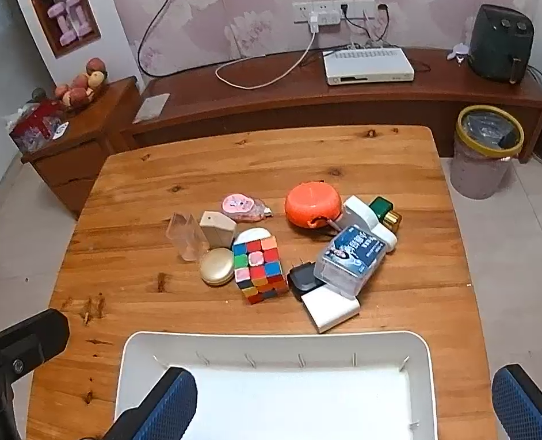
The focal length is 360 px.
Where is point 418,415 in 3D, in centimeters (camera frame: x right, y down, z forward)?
(13.9, 19.1, 28.7)

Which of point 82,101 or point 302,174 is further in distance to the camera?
point 82,101

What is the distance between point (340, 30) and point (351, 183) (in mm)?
1123

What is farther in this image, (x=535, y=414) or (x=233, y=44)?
(x=233, y=44)

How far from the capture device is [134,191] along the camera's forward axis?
61.9 centimetres

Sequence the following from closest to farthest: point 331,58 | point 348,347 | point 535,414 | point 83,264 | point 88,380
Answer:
point 535,414 < point 348,347 < point 88,380 < point 83,264 < point 331,58

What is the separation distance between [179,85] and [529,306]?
1.63m

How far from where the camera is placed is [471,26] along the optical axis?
1.22m

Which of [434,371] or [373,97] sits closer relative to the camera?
[434,371]

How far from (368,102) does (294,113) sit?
272 mm

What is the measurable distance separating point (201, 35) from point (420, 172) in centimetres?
128.4

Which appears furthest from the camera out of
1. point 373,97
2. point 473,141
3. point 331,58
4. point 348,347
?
point 331,58

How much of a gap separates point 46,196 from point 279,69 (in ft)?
4.99

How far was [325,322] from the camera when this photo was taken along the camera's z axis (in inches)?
14.90

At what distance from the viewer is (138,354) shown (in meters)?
0.36

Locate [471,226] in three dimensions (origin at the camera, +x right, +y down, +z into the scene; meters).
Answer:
(0.735, 0.011, 1.165)

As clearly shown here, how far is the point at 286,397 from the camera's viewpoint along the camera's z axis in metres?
0.35

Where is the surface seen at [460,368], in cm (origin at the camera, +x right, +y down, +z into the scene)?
(20.9, 16.6, 33.2)

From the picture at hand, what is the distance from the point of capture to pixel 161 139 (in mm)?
1403

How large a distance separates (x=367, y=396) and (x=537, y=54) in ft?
5.36

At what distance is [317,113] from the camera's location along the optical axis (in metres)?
1.26

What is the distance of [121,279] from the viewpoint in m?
0.51

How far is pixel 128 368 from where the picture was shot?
336 millimetres
